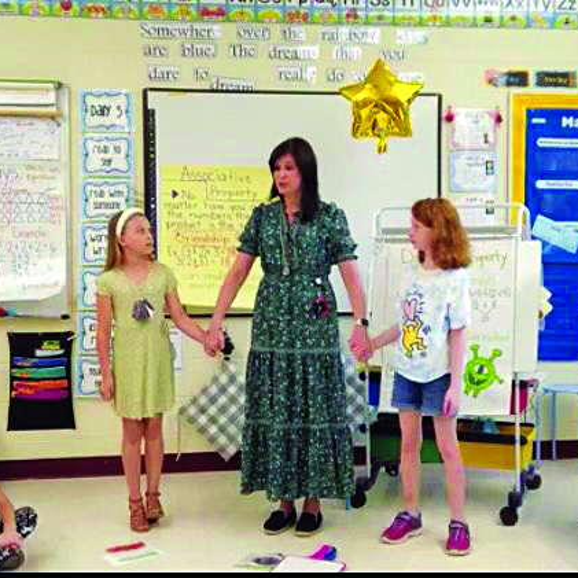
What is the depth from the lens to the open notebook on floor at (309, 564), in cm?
327.5
